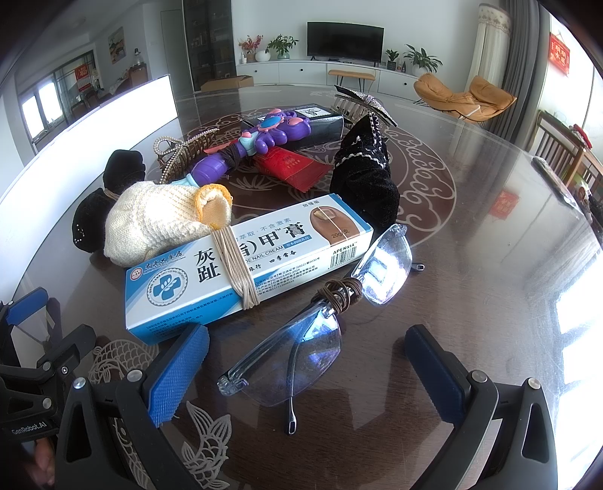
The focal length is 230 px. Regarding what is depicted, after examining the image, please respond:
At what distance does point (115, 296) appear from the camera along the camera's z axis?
0.122 m

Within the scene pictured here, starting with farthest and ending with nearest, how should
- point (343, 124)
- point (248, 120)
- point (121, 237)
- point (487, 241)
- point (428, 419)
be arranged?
point (343, 124)
point (248, 120)
point (487, 241)
point (121, 237)
point (428, 419)

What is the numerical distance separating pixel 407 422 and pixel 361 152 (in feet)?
0.540

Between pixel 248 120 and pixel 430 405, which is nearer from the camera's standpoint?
pixel 430 405

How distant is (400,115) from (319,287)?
378 mm

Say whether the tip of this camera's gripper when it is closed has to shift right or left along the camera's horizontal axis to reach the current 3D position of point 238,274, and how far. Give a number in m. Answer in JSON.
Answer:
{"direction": "left", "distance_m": 0.031}

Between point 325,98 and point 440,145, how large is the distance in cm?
24.2

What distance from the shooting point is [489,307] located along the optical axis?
4.64 inches

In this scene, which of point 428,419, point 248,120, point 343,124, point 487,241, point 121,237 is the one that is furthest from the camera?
point 343,124

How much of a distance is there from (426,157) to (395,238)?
0.602ft

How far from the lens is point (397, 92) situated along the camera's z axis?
188.6 cm

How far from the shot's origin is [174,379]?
6.8cm

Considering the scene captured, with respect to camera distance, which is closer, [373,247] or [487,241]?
[373,247]

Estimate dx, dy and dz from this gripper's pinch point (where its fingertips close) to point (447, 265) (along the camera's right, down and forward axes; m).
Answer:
(0.098, -0.032, 0.010)

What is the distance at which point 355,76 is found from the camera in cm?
175.6

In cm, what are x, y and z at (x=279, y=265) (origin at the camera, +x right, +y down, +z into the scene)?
(-1.2, 0.3, 10.8)

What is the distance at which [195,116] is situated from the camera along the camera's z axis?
340mm

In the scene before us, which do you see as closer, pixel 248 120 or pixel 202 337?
pixel 202 337

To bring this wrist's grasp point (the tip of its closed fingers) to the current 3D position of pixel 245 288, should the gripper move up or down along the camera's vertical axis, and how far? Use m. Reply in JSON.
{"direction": "up", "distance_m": 0.023}

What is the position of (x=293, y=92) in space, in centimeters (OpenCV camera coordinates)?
(-2.5, -35.6, 40.5)

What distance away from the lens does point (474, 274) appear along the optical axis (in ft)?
0.439

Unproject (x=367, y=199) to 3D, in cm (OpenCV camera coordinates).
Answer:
(3.9, -3.7, 13.9)

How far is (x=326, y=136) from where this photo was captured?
230 mm

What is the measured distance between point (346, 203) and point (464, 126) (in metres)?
0.470

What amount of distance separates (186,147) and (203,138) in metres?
0.027

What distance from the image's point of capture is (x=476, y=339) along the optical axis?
0.106 meters

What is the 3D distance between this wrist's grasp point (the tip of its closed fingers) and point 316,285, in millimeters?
22
